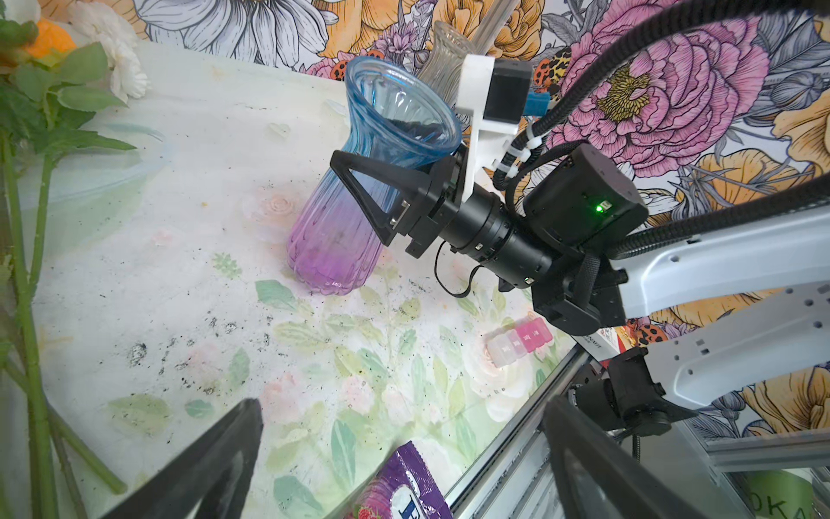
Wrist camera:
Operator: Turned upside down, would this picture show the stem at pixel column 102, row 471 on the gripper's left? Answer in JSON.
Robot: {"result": "no"}
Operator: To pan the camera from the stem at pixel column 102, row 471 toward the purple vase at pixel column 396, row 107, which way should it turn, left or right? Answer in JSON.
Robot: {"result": "right"}
